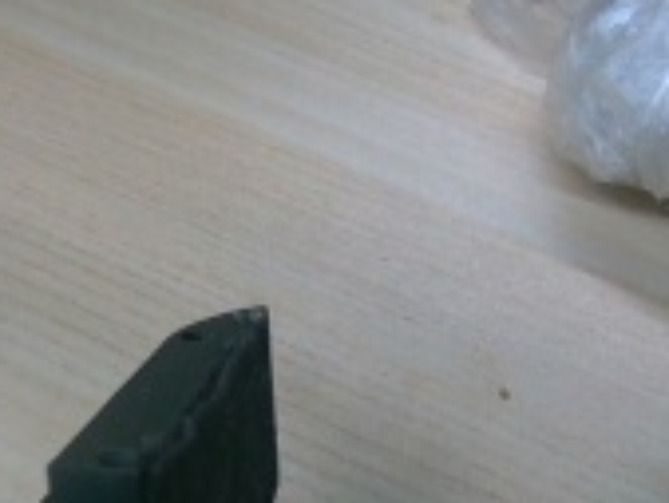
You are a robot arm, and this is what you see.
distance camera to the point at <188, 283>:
139 millimeters.
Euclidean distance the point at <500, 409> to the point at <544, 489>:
13 millimeters.
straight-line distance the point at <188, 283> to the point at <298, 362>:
23 millimeters.
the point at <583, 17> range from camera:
128 millimeters.
